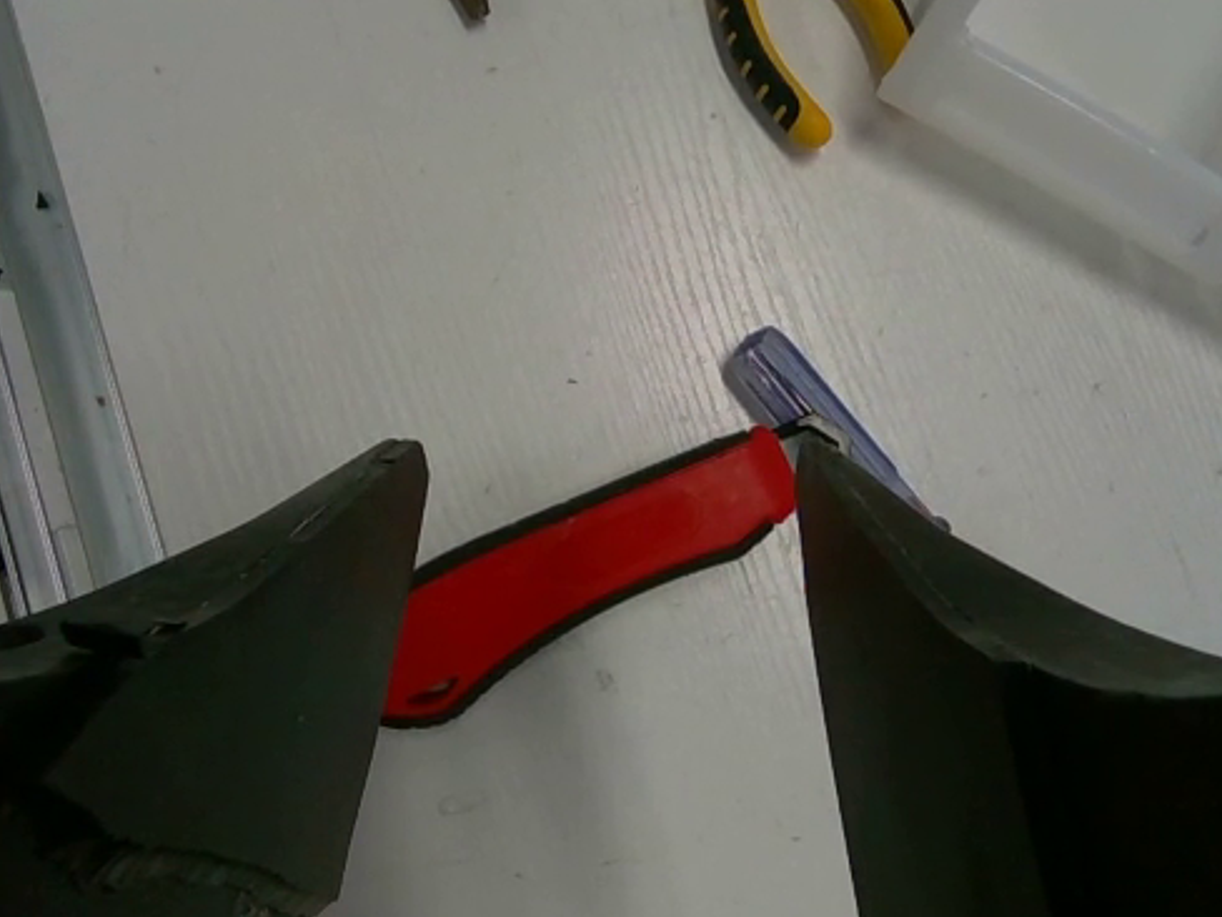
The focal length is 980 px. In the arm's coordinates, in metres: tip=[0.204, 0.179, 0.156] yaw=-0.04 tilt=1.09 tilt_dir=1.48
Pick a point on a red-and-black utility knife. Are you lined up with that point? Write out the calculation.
Red-and-black utility knife: at (602, 572)
Where the gripper would land if lowered vertically: (577, 507)
Offset right in the picture ≈ 0.007 m
Offset up in the picture ≈ -0.018 m
Picture right, in the arm's axes = (cos(yaw), sin(yaw)) = (cos(-0.04), sin(-0.04)) = (0.999, -0.040)
Picture up, in the arm's axes = (-sin(yaw), cos(yaw)) = (0.040, 0.999)
Move = offset right × picture right + offset up × picture up = 0.007 × (0.999, -0.040) + (-0.018) × (0.040, 0.999) = (0.006, -0.018) m
Goal = tip + move = (0.204, 0.179) + (0.006, -0.018) = (0.210, 0.161) m
Distance to move = √(0.006² + (-0.018)²) = 0.019 m
Lined up (within 0.02 m)? 0.019 < 0.02, so yes
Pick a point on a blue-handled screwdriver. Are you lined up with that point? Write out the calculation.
Blue-handled screwdriver: at (787, 382)
Where the gripper would land if lowered vertically: (577, 507)
Offset right in the picture ≈ 0.061 m
Offset up in the picture ≈ 0.037 m
Picture right, in the arm's axes = (cos(yaw), sin(yaw)) = (cos(-0.04), sin(-0.04)) = (0.999, -0.040)
Picture up, in the arm's axes = (-sin(yaw), cos(yaw)) = (0.040, 0.999)
Move = offset right × picture right + offset up × picture up = 0.061 × (0.999, -0.040) + 0.037 × (0.040, 0.999) = (0.062, 0.035) m
Goal = tip + move = (0.204, 0.179) + (0.062, 0.035) = (0.266, 0.214) m
Distance to move = √(0.062² + 0.035²) = 0.071 m
Lined up (within 0.02 m)? 0.071 ≥ 0.02, so no
